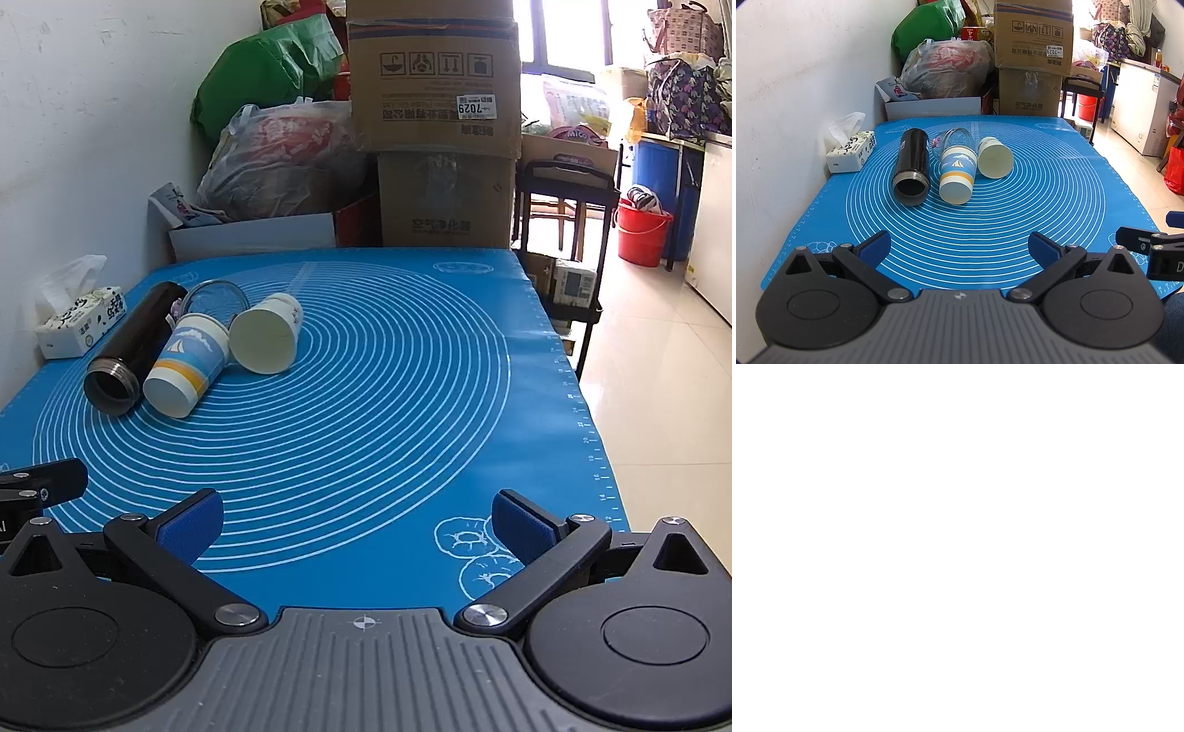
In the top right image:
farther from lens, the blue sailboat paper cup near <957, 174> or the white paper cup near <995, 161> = the white paper cup
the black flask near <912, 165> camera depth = 33.9 cm
